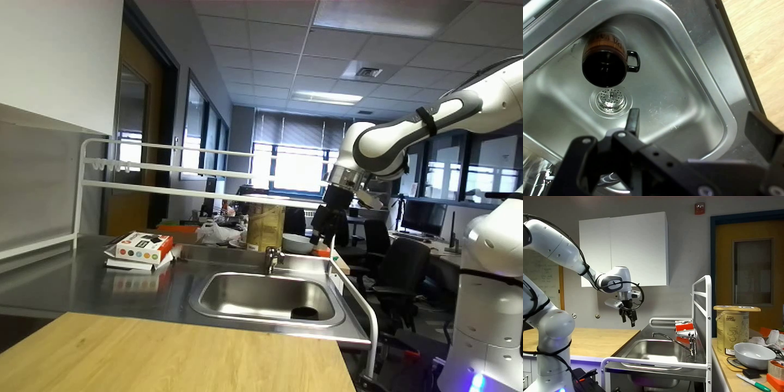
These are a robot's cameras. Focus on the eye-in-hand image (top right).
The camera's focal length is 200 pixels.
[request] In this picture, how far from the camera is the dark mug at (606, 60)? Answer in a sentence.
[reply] The estimated depth of the dark mug at (606, 60) from the camera is 38.8 cm.
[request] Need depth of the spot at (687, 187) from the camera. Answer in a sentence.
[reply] The distance between the lens and the spot at (687, 187) is 7.1 cm.
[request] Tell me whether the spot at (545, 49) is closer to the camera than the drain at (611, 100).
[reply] Yes.
